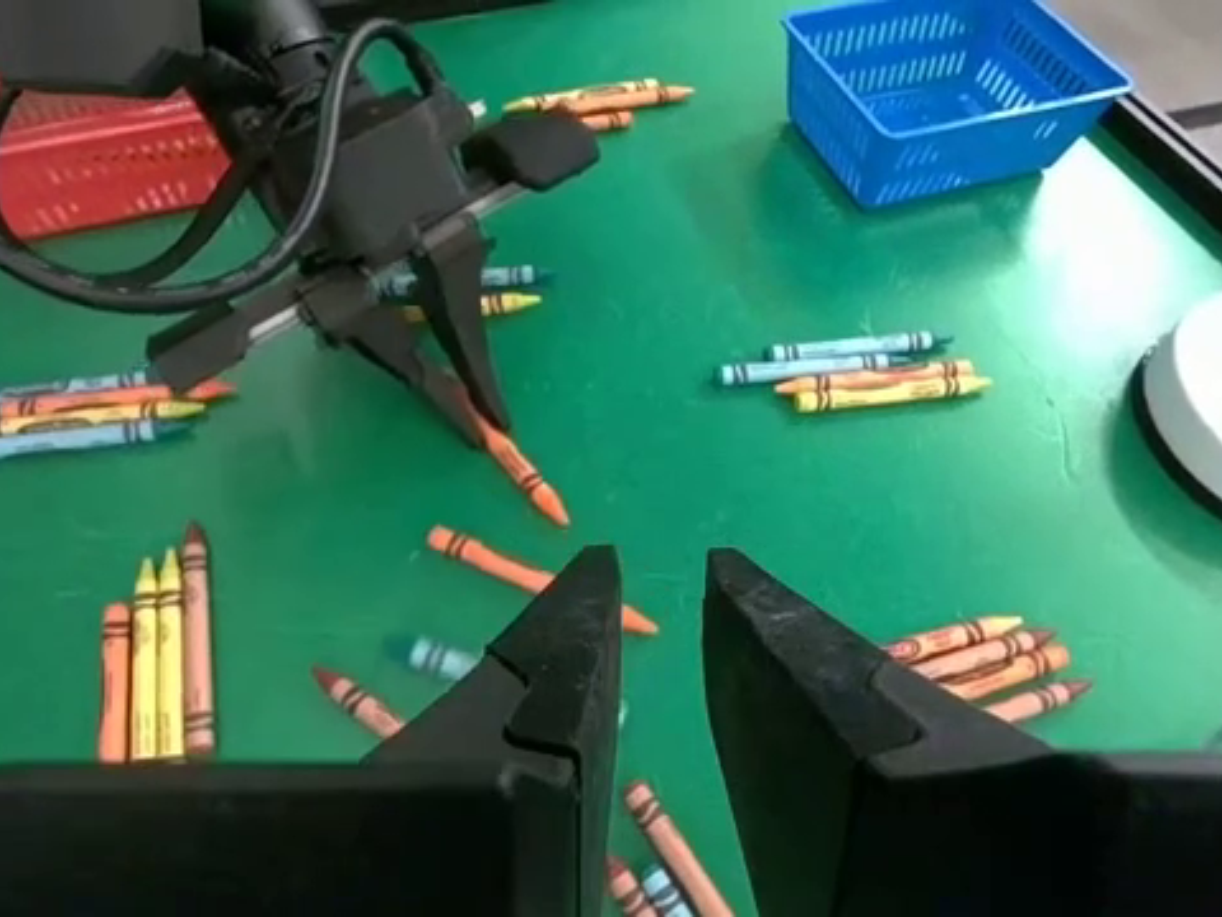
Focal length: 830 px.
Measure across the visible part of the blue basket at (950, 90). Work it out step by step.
Real size: about 16.6 cm
Edges: (790, 117), (1115, 67)
Apparent size = sqrt((1115 - 790)^2 + (117 - 67)^2) = 329 px
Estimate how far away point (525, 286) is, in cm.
40.0
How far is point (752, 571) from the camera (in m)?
0.098
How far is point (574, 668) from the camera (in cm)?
7.2
